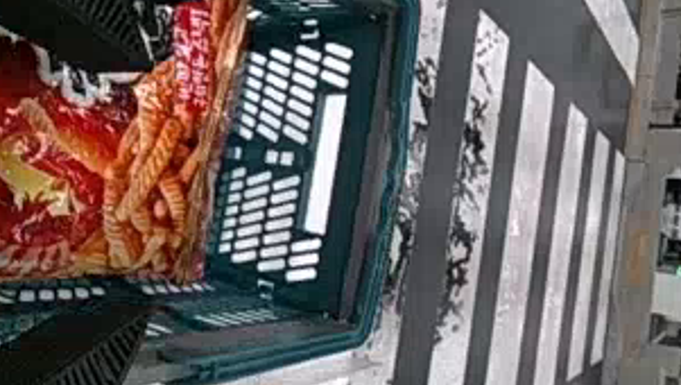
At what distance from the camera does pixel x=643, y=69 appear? About 18.5 feet.
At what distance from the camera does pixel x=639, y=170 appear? About 19.1 feet.
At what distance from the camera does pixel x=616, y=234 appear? About 17.9 feet.
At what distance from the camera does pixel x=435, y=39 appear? About 6.9 feet.
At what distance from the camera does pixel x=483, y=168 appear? About 8.6 feet.
